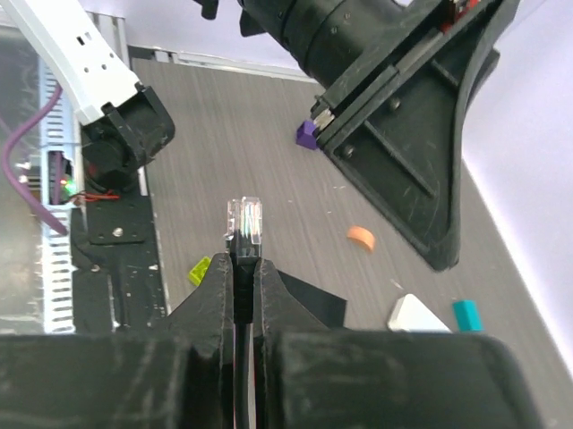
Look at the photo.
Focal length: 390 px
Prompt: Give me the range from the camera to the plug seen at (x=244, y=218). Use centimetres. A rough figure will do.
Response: About 14 cm.

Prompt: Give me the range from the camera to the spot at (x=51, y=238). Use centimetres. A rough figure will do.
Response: About 43 cm.

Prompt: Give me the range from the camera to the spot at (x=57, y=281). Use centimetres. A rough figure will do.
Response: About 41 cm.

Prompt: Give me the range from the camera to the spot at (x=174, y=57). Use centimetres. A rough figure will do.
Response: About 68 cm.

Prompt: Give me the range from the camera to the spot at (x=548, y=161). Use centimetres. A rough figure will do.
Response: About 79 cm.

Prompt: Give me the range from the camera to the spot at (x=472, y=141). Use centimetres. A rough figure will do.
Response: About 92 cm.

